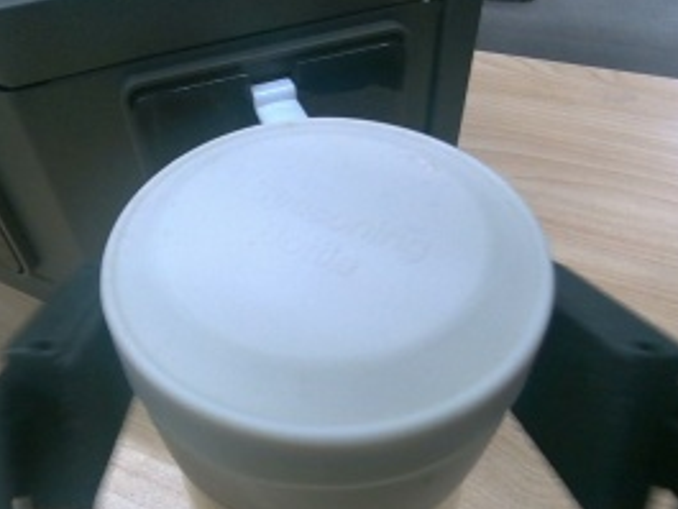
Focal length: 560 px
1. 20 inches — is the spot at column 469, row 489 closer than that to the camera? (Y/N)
Y
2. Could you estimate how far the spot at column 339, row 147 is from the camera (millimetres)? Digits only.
84
